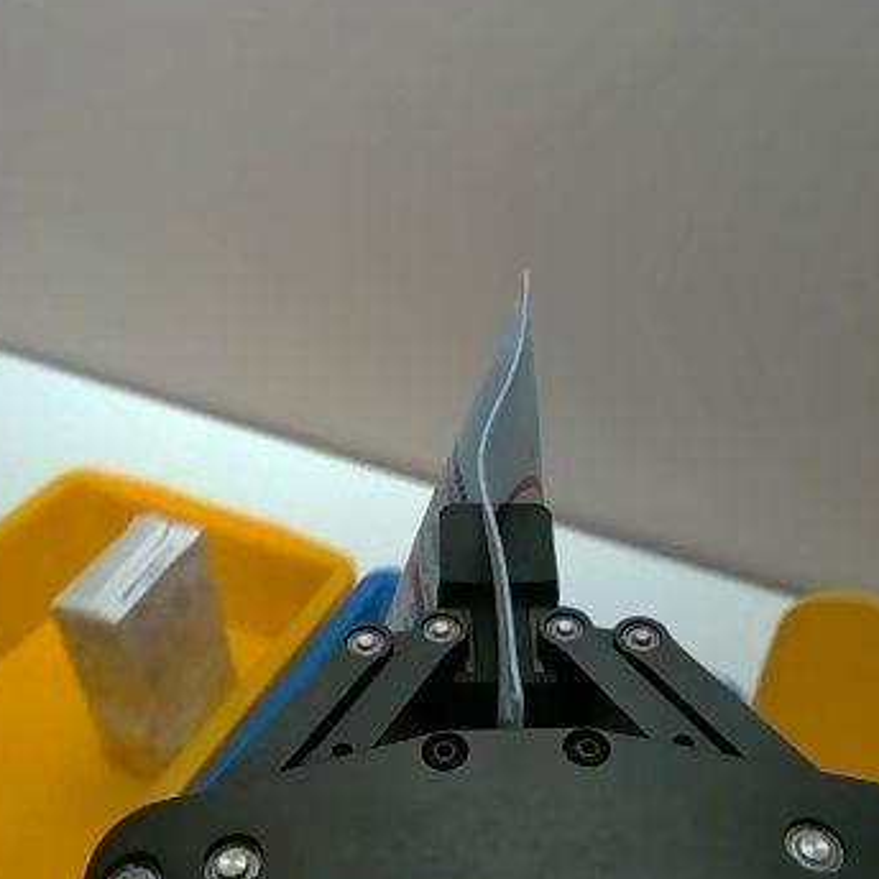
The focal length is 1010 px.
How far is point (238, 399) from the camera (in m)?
0.661
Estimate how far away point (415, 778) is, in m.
0.117
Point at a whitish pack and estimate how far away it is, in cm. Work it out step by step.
Pixel: (154, 624)
Edge pixels: (76, 674), (221, 618)
Apparent size = sqrt((221 - 76)**2 + (674 - 618)**2) = 155 px
True size ~ 6.5 cm
Distance = focal length * true size / apparent size = 1010 * 6.5 / 155 = 42.4 cm
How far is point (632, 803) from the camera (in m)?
0.113
